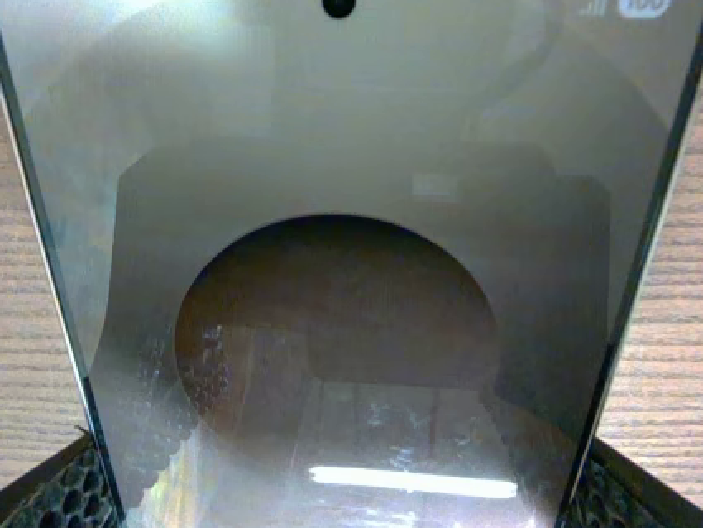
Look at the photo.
(1) How far laterally do the gripper fingers have to travel to be aligned with the phone @ (348, 168)?
Solution: 0.3 cm right
(2) Quick one: in the hand's frame, is the phone @ (348, 168) up or down from the tool line, and how far?
Solution: 5.5 cm up
